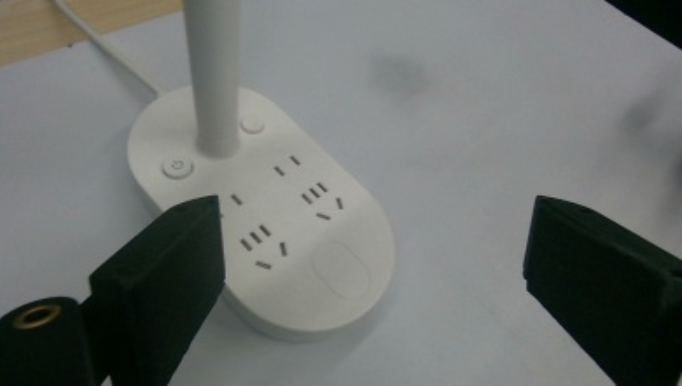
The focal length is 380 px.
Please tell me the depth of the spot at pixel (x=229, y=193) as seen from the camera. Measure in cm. 21.0
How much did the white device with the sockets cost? The photo doesn't show its price, so I can't tell.
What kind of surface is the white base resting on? A plain, pale, flat surface
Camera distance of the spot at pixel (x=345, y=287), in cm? 20.1
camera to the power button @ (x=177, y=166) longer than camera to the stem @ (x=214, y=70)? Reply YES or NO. YES
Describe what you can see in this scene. A white, rounded base with socket slots, round buttons and an upright post sits on a pale surface, with a white cord running off behind it. Two dark gripper jaws reach in from the left and right, and a bit of wood-coloured surface shows in the top left corner.
